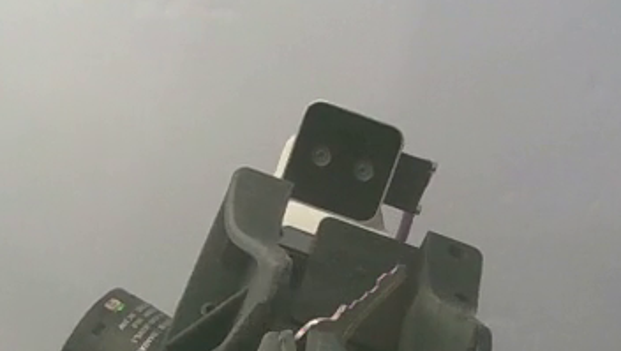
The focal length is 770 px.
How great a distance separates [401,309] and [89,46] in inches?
19.36

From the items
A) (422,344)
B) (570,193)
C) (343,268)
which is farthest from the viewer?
(570,193)

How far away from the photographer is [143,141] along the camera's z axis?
67.9 centimetres

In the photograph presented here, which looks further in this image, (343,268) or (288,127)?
(288,127)

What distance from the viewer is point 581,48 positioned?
0.63 metres

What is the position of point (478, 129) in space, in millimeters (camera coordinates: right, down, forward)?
(140, -37, 645)

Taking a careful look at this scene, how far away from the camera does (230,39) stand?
66.0cm

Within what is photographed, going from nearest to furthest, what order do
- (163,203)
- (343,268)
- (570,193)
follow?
(343,268) < (570,193) < (163,203)

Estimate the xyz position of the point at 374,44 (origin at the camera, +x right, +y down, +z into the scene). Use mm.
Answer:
(53, -106, 647)

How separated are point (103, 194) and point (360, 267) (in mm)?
468

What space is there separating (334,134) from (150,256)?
16.99 inches

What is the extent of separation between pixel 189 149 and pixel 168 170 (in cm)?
2.7

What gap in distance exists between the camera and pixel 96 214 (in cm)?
69.2

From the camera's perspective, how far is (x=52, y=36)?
0.68 m

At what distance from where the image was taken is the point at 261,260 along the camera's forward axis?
0.21m

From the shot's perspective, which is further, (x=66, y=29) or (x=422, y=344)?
(x=66, y=29)

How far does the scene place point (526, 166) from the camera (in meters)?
0.64

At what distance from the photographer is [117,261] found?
695 mm

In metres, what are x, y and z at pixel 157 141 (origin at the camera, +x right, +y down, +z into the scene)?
(-0.134, -0.028, 0.678)

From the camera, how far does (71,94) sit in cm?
68.0

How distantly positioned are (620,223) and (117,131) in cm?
43.9

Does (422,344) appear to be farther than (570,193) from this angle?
No

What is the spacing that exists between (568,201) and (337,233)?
0.43 meters
